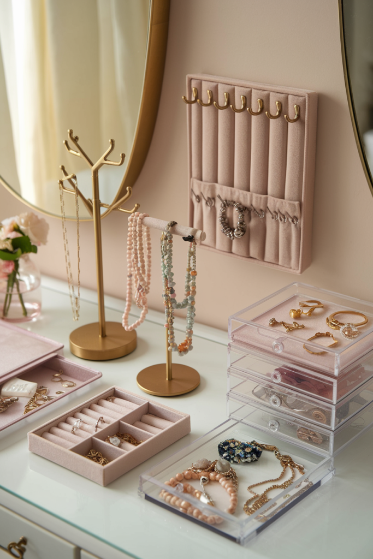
Which is closest to the camera between the spot at pixel (x=135, y=221) and the delicate gold chain @ (x=67, y=260)?
The spot at pixel (x=135, y=221) is closer.
The acrylic tray @ (x=246, y=478) and the gold jewelry tree stand @ (x=100, y=331): which of them is farther from the lens?
The gold jewelry tree stand is further away.
At what distance from the camera does the pink velvet ring tray @ (x=114, y=422) appear? [m]
The pink velvet ring tray @ (x=114, y=422) sits about 1.16 metres away.
Could you estimate how far the multicolor beaded necklace @ (x=171, y=293) is from the camera? [m]
Approximately 1.22 metres.
How far does the camera sit from the spot at pixel (x=318, y=438)? [m]
Roughly 1.13 metres.
Estimate the distance between the camera and the spot at pixel (x=212, y=201). [m]
Maybe 1.31 metres.
